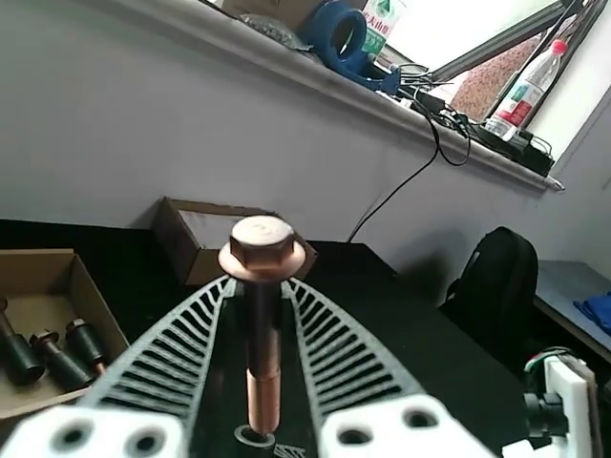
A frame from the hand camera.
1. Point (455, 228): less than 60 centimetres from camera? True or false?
false
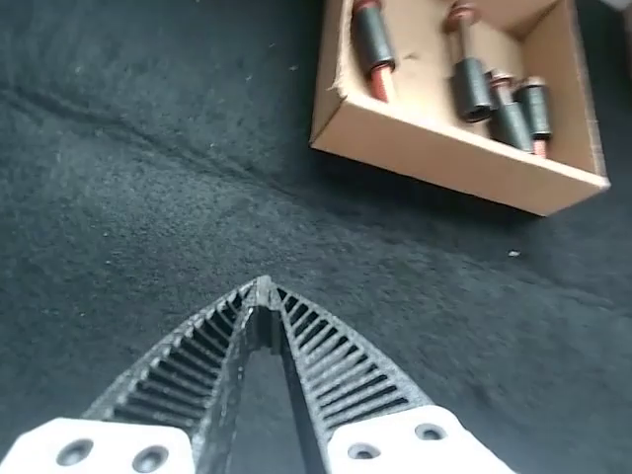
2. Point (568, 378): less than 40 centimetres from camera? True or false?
true
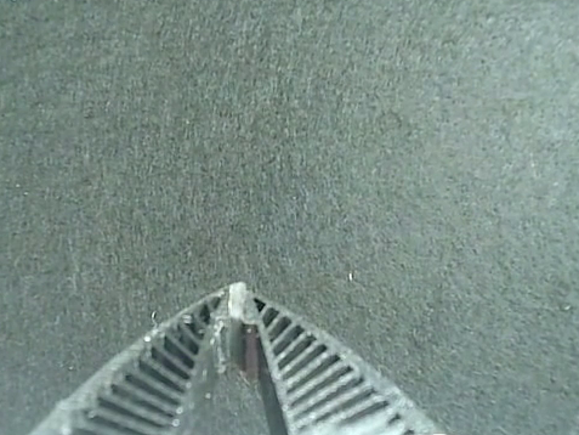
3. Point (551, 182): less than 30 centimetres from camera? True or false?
true
